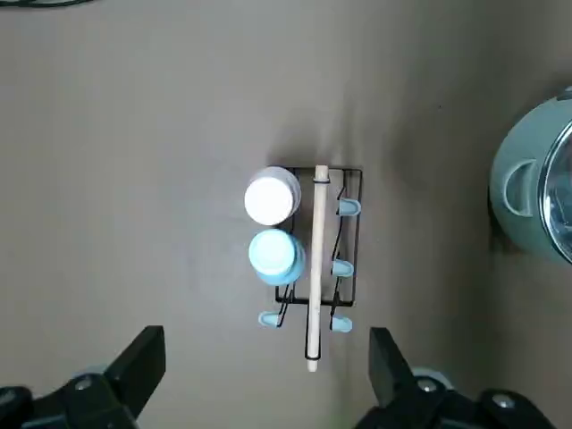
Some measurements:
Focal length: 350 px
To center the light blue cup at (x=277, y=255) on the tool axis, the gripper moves 0.8 cm to the left and 2.6 cm down.
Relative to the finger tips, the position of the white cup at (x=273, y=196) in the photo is higher.
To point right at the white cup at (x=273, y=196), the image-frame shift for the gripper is up.
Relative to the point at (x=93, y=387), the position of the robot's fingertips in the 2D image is higher.
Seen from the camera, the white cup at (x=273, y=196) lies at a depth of 40.4 cm.
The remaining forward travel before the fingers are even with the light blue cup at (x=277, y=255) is 26.4 cm.
